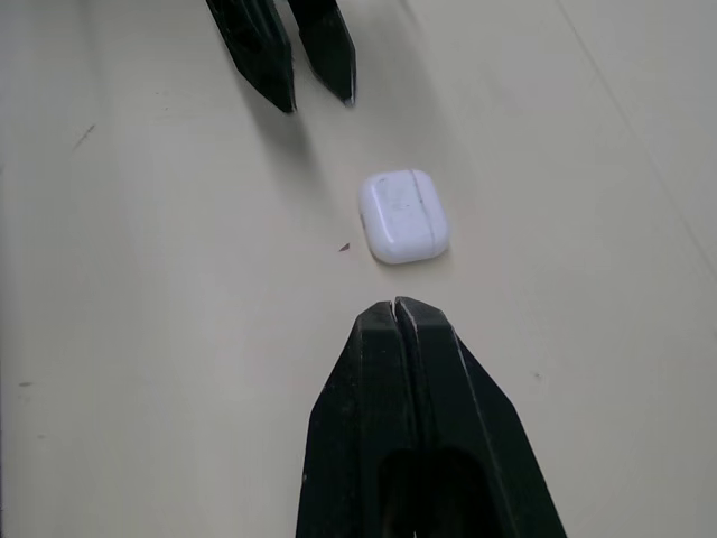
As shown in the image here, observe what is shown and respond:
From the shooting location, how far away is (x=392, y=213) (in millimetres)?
226

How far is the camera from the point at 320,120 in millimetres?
255

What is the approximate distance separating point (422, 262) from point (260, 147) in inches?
4.33

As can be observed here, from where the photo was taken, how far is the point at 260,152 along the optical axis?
0.793 ft

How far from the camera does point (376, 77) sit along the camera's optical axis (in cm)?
27.3

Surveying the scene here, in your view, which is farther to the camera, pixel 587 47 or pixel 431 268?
pixel 587 47

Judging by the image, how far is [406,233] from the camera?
8.78 inches

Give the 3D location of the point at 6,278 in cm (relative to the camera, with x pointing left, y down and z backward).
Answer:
(16.4, 0.3, -20.1)

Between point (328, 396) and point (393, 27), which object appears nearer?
point (328, 396)

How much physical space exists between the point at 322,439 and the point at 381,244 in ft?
0.548

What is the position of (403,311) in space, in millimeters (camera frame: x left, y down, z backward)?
(-8, 7, -81)

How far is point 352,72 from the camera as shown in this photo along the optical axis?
25.9 centimetres

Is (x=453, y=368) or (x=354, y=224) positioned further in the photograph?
(x=354, y=224)

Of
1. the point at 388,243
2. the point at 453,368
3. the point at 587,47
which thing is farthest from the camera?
the point at 587,47

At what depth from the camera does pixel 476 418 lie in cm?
6.2

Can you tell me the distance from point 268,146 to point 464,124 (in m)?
0.123

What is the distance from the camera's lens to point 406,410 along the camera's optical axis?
62 mm

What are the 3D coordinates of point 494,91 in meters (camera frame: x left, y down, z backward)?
(-0.090, -0.121, -0.292)

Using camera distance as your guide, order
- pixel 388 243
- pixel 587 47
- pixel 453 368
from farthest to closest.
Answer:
pixel 587 47
pixel 388 243
pixel 453 368

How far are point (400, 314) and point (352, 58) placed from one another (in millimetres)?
222

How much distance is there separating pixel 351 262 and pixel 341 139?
76mm

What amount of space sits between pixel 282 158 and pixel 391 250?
8.1 centimetres

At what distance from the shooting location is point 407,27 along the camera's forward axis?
292 mm
